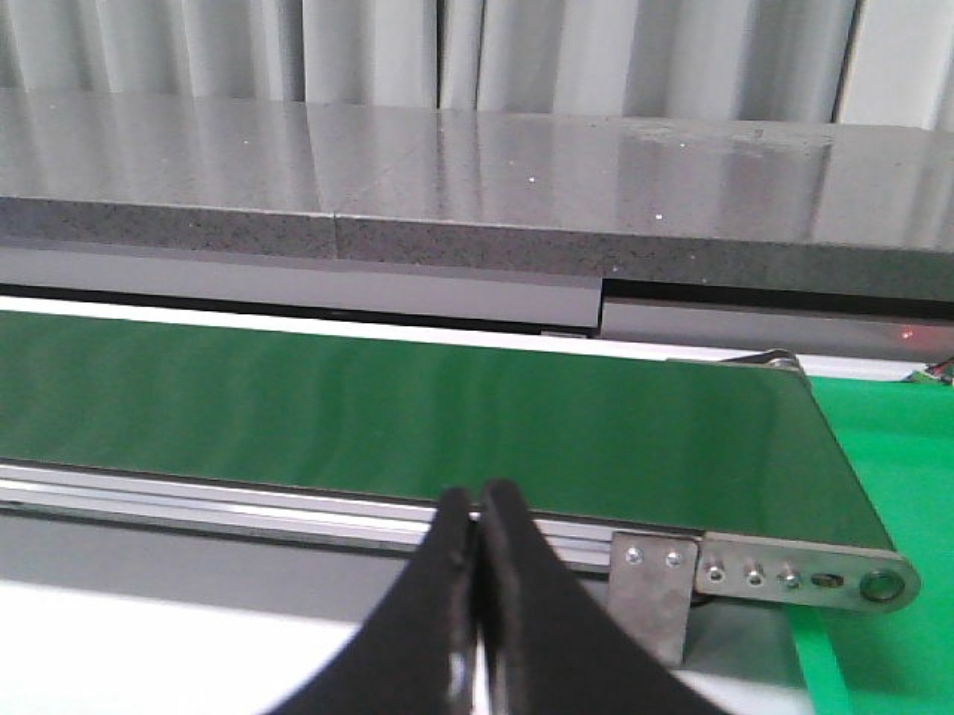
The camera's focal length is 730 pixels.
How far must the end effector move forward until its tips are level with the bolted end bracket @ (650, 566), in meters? 0.150 meters.
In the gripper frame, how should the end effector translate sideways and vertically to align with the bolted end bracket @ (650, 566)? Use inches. Right by 2.7 inches, down by 4.7 inches.
